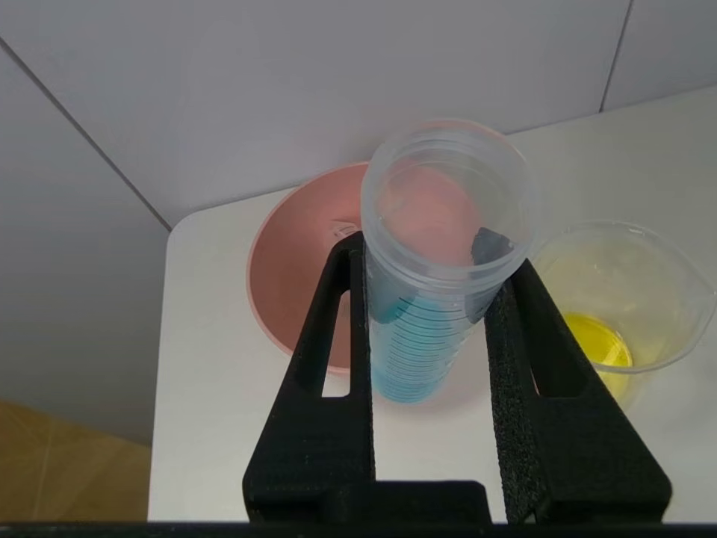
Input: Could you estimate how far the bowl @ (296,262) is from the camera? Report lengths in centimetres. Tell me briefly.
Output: Close to 34.3 centimetres.
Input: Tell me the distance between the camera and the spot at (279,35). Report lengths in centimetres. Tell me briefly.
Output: 31.3 centimetres.
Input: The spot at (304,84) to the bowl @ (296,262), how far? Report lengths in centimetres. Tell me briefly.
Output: Roughly 12.8 centimetres in a straight line.
